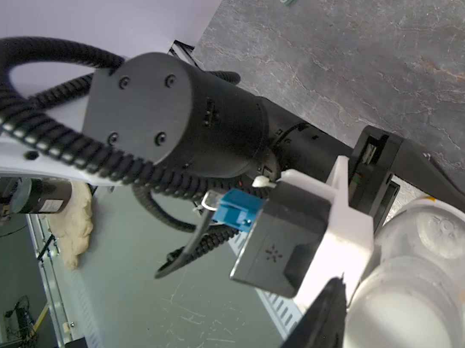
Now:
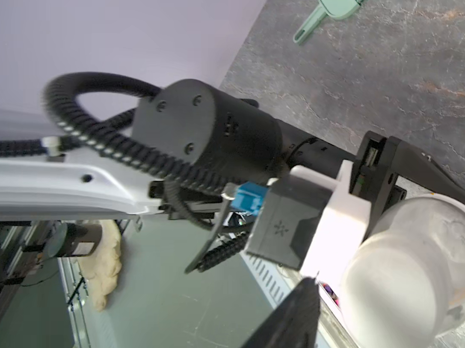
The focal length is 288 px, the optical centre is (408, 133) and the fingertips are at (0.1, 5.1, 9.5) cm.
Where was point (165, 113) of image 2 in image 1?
[129, 92]
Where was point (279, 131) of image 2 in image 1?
[265, 114]
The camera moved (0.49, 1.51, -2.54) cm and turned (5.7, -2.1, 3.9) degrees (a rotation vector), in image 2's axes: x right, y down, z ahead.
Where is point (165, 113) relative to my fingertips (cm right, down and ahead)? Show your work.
In image 1: (129, 92)
Lens distortion: small
Corrected for the turn = (129, 92) rotated by (-5.7, 2.1, -3.9) degrees = (149, 140)
Shift in y = 140 − 113 = 27 px
Pixels from centre = 140 − 133 = 7 px
Depth = (focal length × move down − pixels from centre × move ahead) / shift = (288 × 1.51 − 7 × (-2.54)) / 27 = (434.88 − (-17.78)) / 27 = 452.66 / 27 = 16.8 cm
Right of the camera ≈ -14.2 cm
Down from the camera ≈ -1.0 cm
From the fingertips = (right, down, depth) − fingertips = (-14.2, -1.0, 16.8) − (0.1, 5.1, 9.5) = (-14.3, -6.1, 7.3) cm
Would the fingertips close on that exact spot? no
